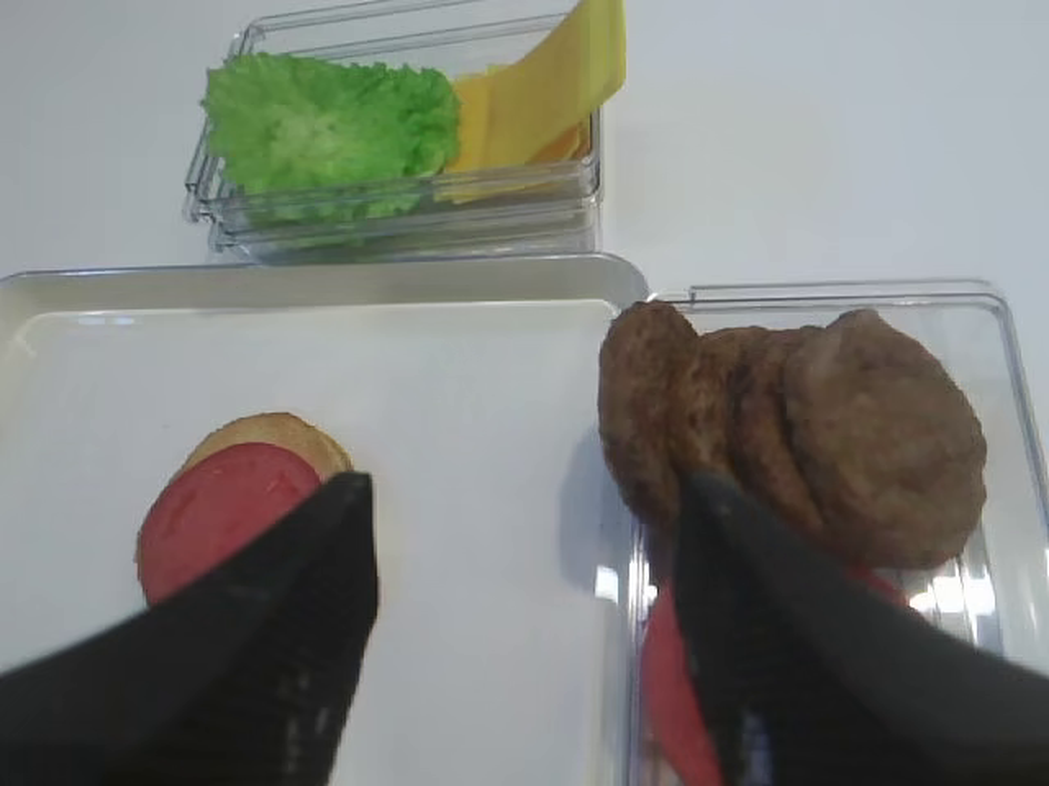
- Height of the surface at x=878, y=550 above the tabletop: 1.7 inches
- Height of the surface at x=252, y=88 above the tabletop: 2.6 inches
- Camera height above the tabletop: 12.5 inches
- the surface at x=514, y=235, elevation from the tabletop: 1.0 inches
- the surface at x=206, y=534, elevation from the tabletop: 1.1 inches
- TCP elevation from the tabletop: 7.9 inches
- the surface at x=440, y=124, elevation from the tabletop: 1.5 inches
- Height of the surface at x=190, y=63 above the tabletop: 0.0 inches
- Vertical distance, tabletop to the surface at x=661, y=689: 1.7 inches
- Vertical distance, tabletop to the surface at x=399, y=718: 0.0 inches
